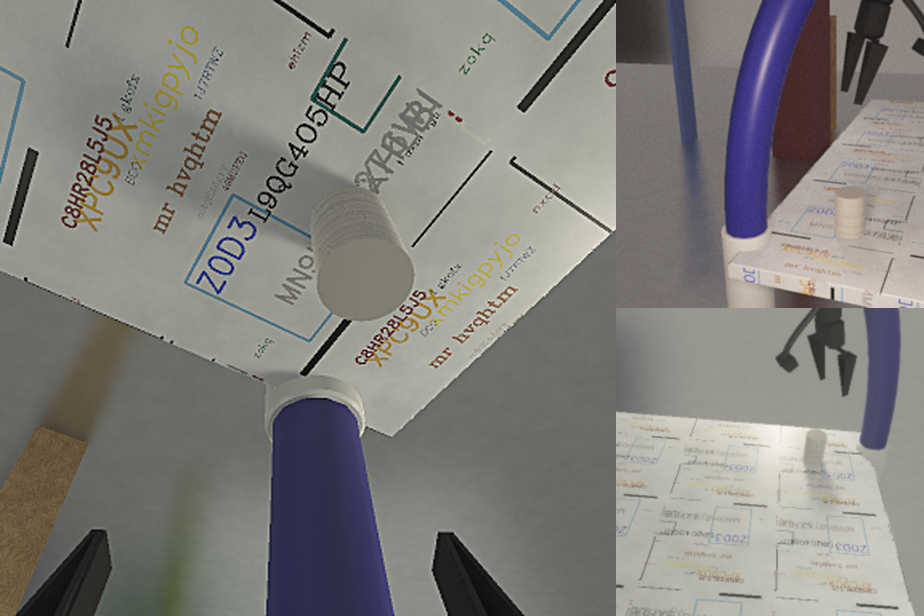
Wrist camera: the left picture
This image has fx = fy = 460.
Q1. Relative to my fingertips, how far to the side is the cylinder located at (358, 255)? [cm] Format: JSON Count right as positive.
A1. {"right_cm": 5}

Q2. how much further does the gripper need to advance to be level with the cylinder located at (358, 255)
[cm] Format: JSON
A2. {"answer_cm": 15}

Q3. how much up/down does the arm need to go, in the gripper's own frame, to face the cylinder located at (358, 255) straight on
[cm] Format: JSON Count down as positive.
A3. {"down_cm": -4}

